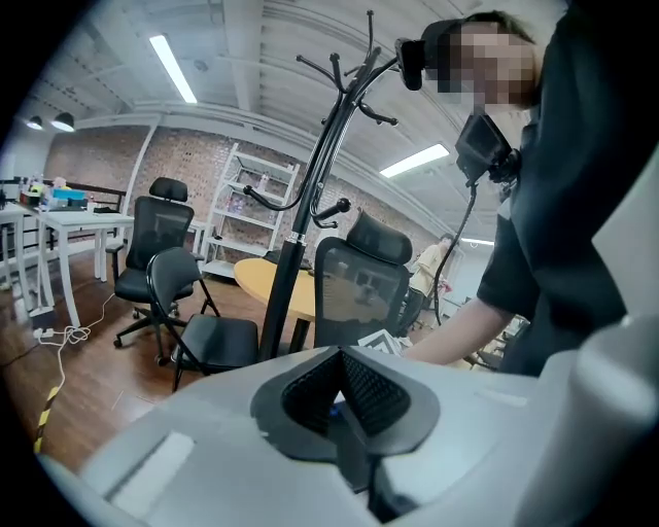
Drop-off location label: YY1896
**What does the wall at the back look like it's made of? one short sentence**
It looks like brick.

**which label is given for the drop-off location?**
Label YY1896

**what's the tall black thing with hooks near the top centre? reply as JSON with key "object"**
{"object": "coat rack"}

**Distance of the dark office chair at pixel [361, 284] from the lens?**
0.57 m

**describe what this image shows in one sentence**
A fisheye view of an office-like room with black chairs, tables, a coat rack and shelving, with a person in dark clothing standing on the right and gripper parts in the foreground.

